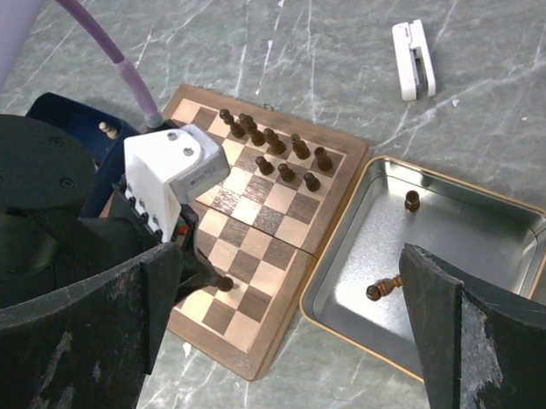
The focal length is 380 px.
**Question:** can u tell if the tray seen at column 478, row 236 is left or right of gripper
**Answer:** Right

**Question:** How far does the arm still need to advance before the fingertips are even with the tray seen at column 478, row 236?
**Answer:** Approximately 5.9 in

